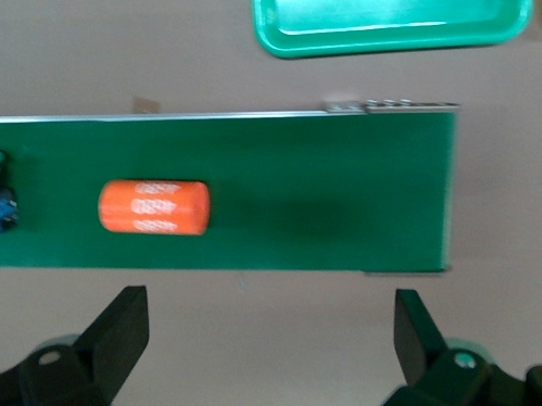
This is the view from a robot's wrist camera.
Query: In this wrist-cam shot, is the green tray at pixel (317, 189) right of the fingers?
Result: yes
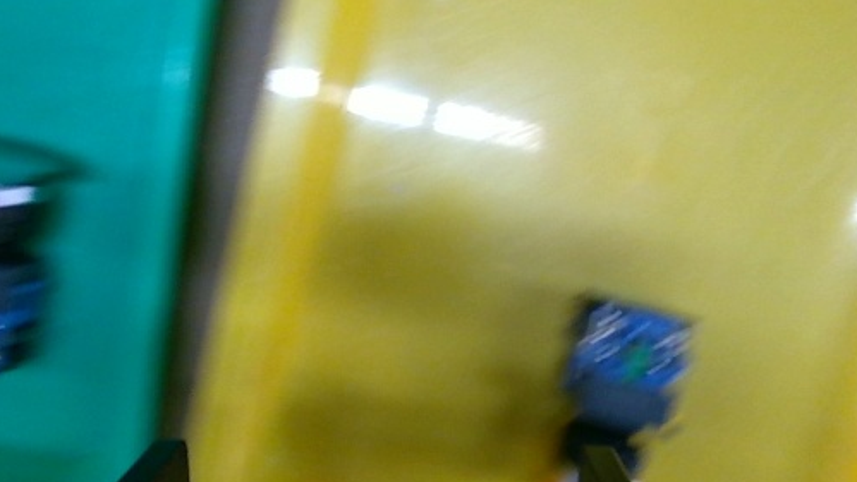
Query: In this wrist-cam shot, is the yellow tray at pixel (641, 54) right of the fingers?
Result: yes
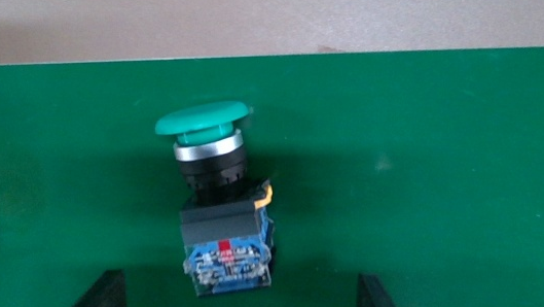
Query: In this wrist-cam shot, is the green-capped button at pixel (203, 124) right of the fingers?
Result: no
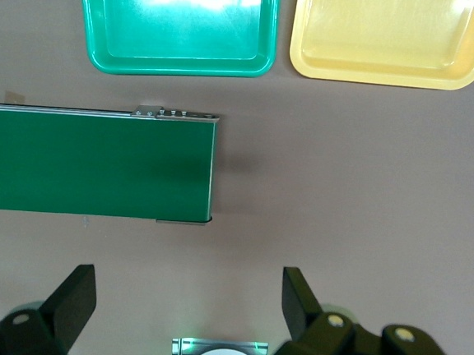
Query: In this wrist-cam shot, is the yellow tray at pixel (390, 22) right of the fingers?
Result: yes
